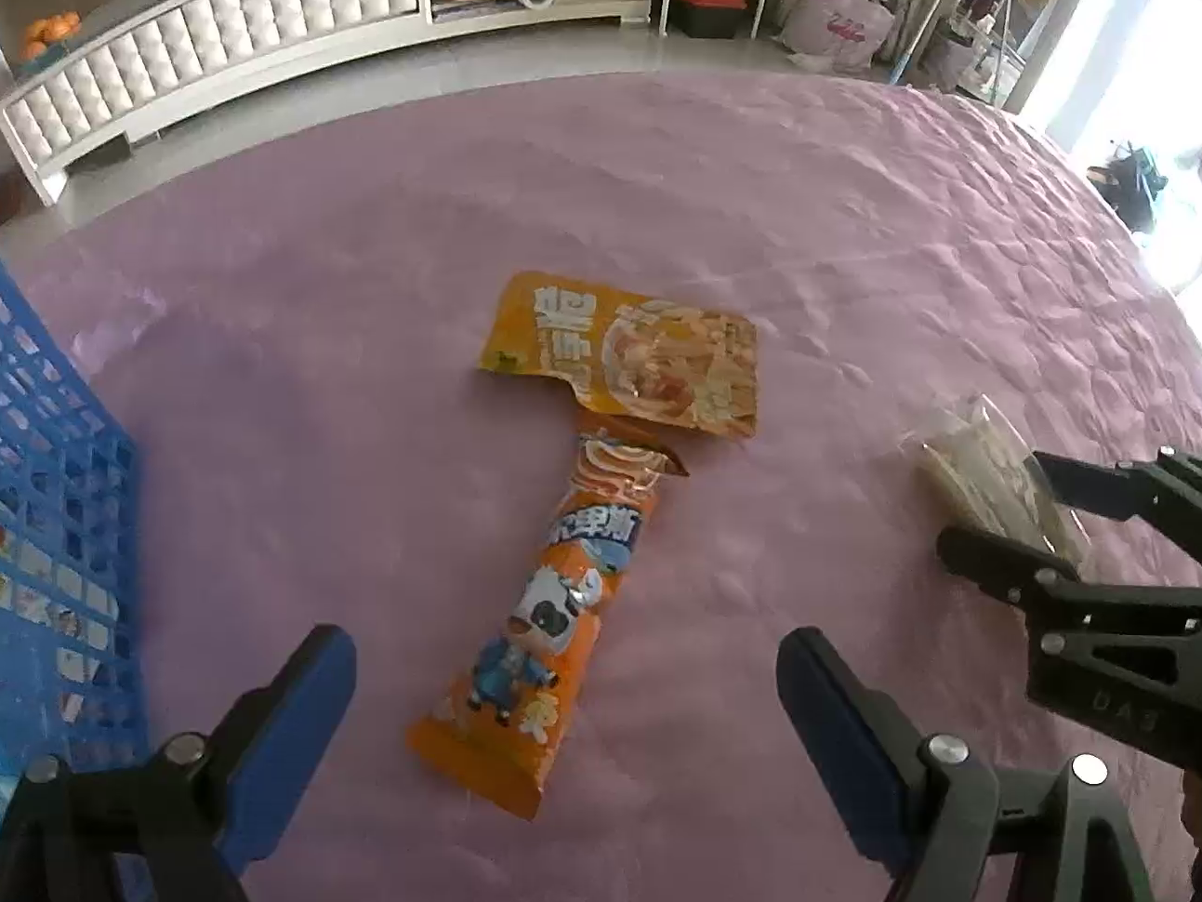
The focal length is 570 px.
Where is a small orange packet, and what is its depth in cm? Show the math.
Location: (659, 360)
Edge pixels: (494, 325), (756, 383)
Size in pixels = sqrt((756 - 494)^2 + (383 - 325)^2) = 268 px
True size ≈ 9.2 cm
Depth = focal length * true size / size in pixels = 570 * 9.2 / 268 = 19.6 cm
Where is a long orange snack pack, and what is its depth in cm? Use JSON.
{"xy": [495, 734], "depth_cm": 12.3}
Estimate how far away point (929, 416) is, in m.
0.188
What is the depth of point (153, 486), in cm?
16.5
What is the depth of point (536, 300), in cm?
19.8
